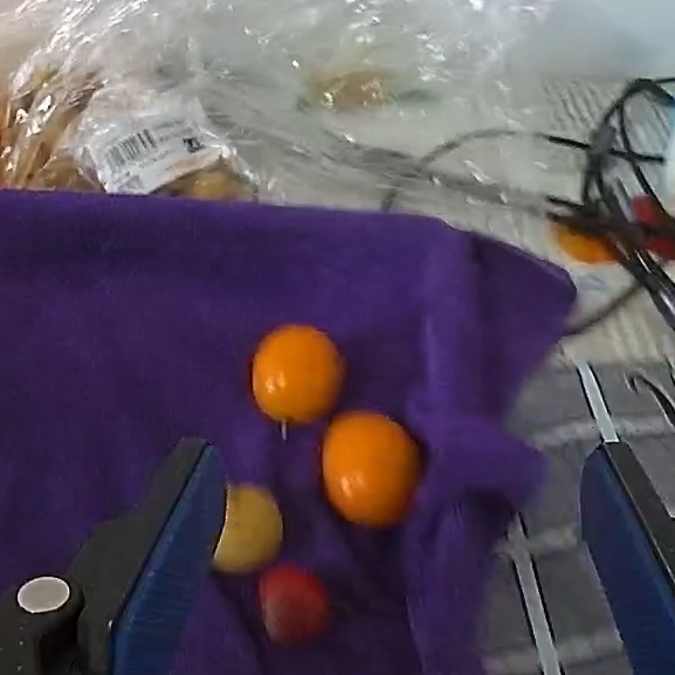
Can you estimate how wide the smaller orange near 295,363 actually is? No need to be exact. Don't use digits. Three centimetres
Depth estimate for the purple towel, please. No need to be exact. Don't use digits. Twenty-six centimetres
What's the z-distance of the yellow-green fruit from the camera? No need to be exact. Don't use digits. Twenty centimetres
